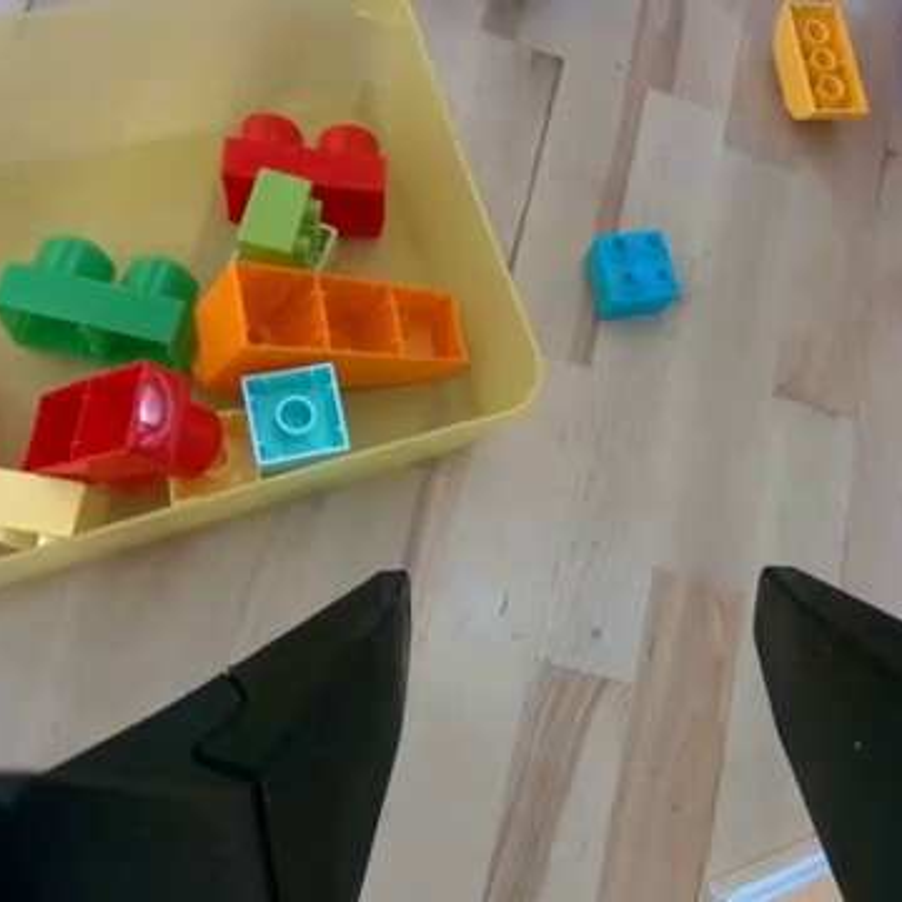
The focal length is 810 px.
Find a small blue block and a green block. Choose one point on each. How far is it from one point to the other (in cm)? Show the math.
Small blue block: pixel (291, 397), depth ≈ 28.8 cm
Green block: pixel (73, 314), depth ≈ 28.9 cm
Difference across the image ≈ 8.5 cm
Depth difference = 28.9 - 28.8 = 0.1 cm
Total distance = √(difference across the image² + depth difference²) = √(8.5² + 0.1²) = 8.5 cm
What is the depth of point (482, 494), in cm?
34.0
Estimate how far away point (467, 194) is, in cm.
31.9
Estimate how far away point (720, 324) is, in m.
0.383
